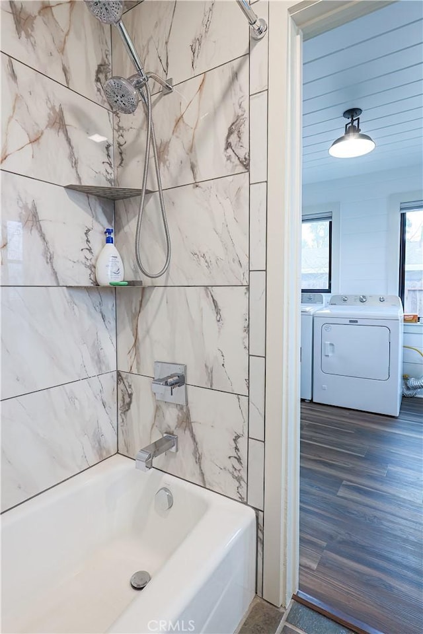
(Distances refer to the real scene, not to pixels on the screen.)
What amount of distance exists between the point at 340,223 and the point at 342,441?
7.96ft

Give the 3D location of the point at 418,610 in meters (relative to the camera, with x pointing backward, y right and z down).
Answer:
(-1.22, 0.77, 1.09)

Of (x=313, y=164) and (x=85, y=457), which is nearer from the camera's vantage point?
(x=85, y=457)

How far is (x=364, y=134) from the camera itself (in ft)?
8.35

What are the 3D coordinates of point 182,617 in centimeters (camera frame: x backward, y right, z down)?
(-80, -7, 73)

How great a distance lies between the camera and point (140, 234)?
144 cm

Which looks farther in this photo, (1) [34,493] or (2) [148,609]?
(1) [34,493]

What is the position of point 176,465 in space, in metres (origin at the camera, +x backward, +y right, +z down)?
(-1.39, -0.15, 0.63)

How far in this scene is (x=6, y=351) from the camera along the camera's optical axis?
1.12 m

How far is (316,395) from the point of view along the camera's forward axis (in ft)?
10.9

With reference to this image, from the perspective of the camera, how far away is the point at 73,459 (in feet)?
4.47

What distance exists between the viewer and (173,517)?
132cm

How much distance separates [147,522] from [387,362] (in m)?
2.42

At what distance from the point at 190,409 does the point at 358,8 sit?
1440 mm

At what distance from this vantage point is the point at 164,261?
1371 millimetres

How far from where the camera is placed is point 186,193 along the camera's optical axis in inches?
50.7

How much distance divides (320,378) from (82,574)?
258 centimetres

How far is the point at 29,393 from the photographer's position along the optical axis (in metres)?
1.20

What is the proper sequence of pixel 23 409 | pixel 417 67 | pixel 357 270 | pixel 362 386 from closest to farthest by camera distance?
pixel 23 409
pixel 417 67
pixel 362 386
pixel 357 270

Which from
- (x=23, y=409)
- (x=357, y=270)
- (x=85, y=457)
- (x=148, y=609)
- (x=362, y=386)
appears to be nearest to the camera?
(x=148, y=609)

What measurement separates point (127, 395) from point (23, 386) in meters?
0.47

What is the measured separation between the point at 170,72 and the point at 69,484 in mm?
1679

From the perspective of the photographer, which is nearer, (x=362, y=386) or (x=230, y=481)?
(x=230, y=481)
